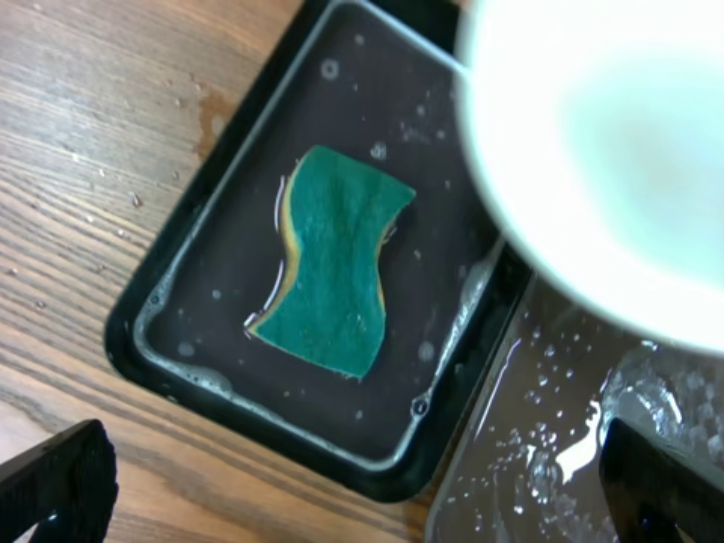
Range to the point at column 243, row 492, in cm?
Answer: 28.0 centimeters
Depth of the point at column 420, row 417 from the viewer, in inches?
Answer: 11.7 inches
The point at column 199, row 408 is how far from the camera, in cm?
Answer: 26.4 centimeters
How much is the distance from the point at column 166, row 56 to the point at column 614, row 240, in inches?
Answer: 10.2 inches
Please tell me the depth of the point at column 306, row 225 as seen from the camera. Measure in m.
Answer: 0.268 meters
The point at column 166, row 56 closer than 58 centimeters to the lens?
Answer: Yes
